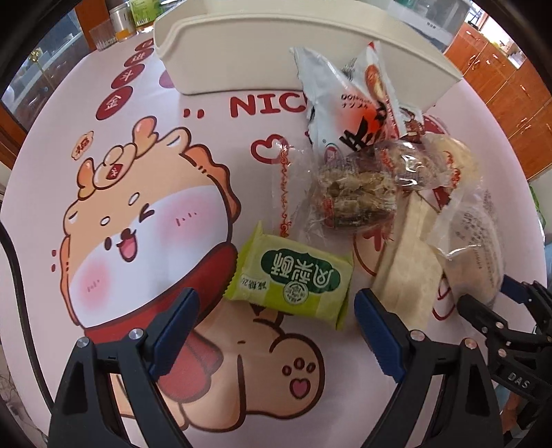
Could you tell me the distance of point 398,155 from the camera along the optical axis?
129 millimetres

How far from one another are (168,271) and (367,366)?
0.148 metres

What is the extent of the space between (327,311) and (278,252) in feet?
0.140

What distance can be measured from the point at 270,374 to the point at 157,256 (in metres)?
0.105

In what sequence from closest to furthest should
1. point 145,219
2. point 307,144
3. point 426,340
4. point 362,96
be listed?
point 426,340
point 362,96
point 145,219
point 307,144

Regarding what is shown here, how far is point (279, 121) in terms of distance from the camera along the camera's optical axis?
16.1cm

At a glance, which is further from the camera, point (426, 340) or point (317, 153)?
point (317, 153)

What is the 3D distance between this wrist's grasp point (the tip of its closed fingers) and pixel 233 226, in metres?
0.048

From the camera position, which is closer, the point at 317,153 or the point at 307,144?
the point at 317,153

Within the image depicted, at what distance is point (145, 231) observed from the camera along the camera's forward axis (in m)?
0.128

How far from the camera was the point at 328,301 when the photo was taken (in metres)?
0.109

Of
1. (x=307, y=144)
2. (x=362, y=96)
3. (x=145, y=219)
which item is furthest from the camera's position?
(x=307, y=144)

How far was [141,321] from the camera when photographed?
0.112 metres

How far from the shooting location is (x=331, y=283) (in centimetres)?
11.1

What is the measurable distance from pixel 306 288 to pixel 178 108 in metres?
0.189

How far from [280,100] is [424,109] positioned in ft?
0.572

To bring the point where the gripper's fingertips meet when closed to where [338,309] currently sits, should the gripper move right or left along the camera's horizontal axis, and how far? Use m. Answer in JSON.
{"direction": "right", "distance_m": 0.035}

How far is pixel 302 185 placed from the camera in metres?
0.145

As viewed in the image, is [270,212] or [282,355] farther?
[270,212]

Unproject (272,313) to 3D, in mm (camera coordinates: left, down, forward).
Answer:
(2, 48, 121)

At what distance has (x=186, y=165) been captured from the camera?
0.471ft

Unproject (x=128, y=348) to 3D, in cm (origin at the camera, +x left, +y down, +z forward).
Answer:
(5.4, 4.3, 5.6)

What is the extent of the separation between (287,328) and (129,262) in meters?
0.115

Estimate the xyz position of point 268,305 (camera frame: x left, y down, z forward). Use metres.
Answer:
(0.003, 0.038, 0.109)

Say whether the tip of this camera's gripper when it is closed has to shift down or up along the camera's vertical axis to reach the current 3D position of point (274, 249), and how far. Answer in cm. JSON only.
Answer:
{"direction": "up", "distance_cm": 2.6}

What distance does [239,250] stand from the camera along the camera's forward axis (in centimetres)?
13.0

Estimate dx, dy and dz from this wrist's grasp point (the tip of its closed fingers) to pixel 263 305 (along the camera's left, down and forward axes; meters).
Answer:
(0.006, 0.004, -0.020)
